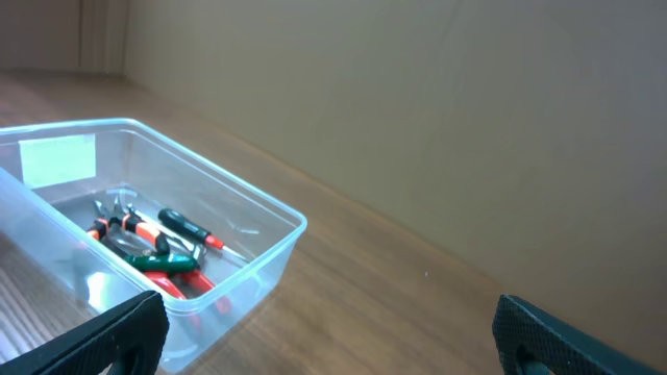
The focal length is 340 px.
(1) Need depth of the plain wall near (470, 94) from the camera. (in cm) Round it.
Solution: 55
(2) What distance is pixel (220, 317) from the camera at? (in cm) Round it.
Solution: 30
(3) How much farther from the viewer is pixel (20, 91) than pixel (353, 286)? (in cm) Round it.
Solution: 21
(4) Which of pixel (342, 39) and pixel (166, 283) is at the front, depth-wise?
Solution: pixel (166, 283)
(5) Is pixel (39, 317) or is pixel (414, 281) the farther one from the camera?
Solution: pixel (414, 281)
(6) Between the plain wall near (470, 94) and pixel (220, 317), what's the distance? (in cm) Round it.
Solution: 49
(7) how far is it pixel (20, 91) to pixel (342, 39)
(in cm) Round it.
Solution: 65
